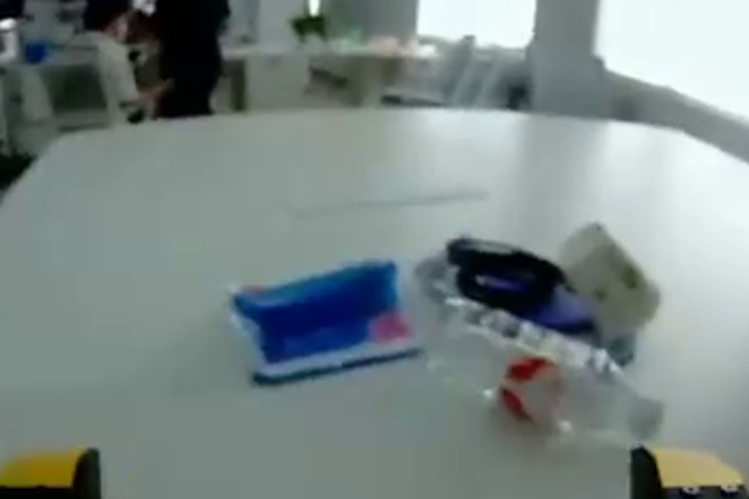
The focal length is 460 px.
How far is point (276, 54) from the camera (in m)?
2.949
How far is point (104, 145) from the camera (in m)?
0.809
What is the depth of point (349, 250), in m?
0.479
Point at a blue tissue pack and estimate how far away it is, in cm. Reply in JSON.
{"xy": [334, 321], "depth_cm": 34.6}
